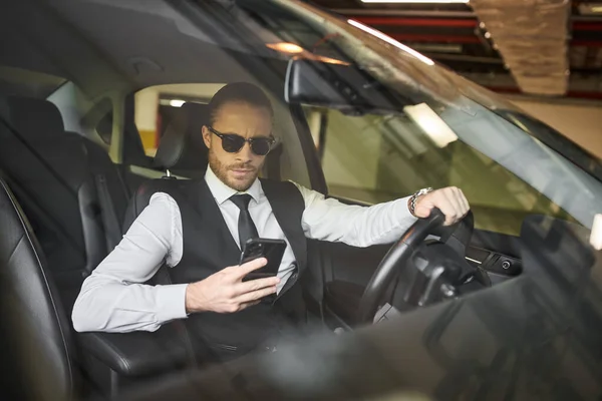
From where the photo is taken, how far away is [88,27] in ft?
3.18

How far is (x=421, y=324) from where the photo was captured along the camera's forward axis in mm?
845

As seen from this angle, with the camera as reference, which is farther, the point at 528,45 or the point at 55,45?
the point at 528,45

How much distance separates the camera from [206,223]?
0.82 m

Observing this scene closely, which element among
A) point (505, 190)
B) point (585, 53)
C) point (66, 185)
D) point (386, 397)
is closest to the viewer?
point (386, 397)

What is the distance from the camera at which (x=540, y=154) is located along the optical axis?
45.0 inches

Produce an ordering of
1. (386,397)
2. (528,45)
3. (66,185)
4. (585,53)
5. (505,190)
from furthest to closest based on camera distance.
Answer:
(585,53) > (528,45) > (505,190) > (66,185) > (386,397)

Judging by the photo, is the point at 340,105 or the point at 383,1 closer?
the point at 340,105

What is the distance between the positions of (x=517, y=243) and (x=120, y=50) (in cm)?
70

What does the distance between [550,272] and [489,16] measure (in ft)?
13.4

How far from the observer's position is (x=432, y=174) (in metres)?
0.96

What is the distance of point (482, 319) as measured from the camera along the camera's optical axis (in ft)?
2.82

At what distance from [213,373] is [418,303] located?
30cm

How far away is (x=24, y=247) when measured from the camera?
86 cm

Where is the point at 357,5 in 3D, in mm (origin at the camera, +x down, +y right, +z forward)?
(-1957, 569, 6262)

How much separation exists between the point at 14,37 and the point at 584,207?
962 millimetres

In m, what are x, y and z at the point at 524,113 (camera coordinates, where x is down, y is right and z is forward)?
(-0.18, 0.47, 1.31)

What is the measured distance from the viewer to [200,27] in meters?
1.02

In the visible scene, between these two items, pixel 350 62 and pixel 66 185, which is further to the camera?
pixel 350 62

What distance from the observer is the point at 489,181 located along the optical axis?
3.38 feet

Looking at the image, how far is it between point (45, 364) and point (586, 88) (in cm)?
787

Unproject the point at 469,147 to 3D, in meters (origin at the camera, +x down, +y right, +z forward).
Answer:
(-0.09, 0.29, 1.07)

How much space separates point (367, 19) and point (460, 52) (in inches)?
70.9
